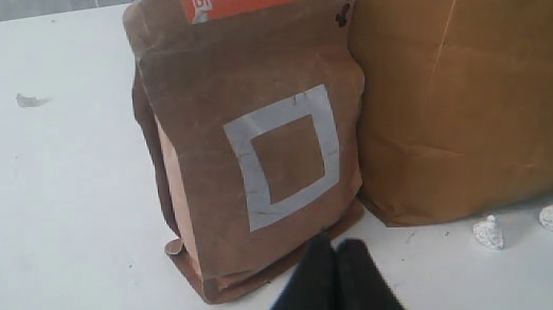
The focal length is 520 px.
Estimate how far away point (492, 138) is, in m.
0.307
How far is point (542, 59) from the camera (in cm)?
27.9
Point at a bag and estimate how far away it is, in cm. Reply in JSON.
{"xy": [249, 84], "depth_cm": 24.8}
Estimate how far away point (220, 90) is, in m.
0.237
